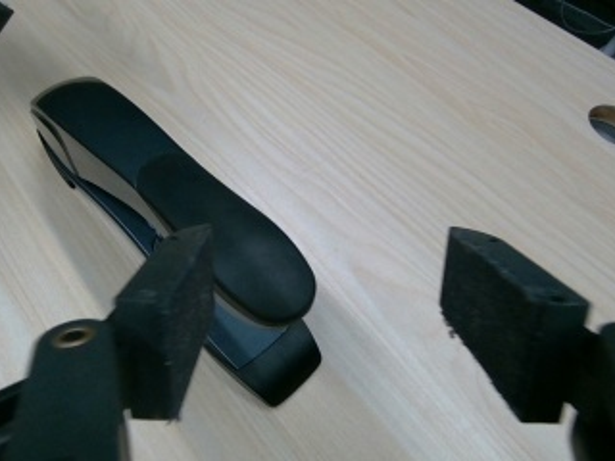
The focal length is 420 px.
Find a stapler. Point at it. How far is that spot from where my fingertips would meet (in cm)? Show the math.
Where the fingertips would meet: pixel (324, 254), depth ≈ 11.2 cm
Stapler: pixel (118, 158), depth ≈ 20.0 cm
Forward = object depth - fingertip depth = 20.0 - 11.2 = 8.8 cm
Right of the fingertips ≈ -9.2 cm
Down from the fingertips ≈ -4.1 cm
Distance = √(forward² + right² + down²) = √(8.8² + (-9.2)² + (-4.1)²) = 13.4 cm
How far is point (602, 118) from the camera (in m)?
0.359
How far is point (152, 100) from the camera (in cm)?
32.6
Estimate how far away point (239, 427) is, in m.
0.214
